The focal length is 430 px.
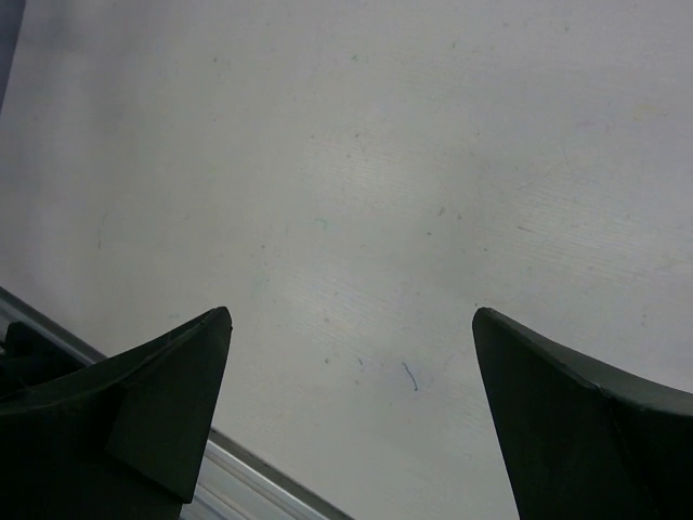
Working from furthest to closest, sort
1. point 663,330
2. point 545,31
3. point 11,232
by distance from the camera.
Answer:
point 11,232 > point 545,31 > point 663,330

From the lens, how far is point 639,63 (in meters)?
0.286

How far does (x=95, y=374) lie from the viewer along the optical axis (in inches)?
3.46

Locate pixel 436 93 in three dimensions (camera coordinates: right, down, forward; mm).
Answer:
(66, -139, 341)

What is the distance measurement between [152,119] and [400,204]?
30.9 cm

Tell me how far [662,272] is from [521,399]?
234 millimetres

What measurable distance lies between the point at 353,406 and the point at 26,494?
12.48 inches

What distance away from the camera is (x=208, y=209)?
0.432 meters

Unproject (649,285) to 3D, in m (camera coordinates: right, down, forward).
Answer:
(0.195, 0.012, 0.280)

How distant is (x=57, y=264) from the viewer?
0.530 meters

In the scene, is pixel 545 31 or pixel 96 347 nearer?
pixel 545 31

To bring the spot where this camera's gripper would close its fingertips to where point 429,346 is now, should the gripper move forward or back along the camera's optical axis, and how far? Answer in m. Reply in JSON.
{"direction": "forward", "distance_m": 0.189}

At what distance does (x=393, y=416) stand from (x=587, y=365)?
0.904 feet

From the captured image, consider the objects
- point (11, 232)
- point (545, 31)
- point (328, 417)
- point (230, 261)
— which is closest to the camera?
point (545, 31)

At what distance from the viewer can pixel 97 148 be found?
505 mm

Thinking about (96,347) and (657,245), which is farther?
(96,347)

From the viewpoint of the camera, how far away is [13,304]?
0.561 metres

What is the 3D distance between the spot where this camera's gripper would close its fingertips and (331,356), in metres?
0.232

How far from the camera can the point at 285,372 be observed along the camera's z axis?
1.283 ft

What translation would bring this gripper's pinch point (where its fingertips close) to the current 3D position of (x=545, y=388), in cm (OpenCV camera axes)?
(4.4, 0.9, -5.4)

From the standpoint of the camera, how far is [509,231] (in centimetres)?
31.6

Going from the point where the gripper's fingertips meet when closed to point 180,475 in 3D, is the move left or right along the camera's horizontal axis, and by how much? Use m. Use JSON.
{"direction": "left", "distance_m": 0.043}

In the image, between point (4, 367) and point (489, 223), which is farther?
point (4, 367)

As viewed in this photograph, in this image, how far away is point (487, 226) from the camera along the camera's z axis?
1.058 feet

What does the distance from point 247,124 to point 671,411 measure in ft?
1.371

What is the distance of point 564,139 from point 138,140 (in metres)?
0.435

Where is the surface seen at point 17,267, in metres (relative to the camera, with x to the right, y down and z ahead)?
(-0.453, 0.000, 0.564)
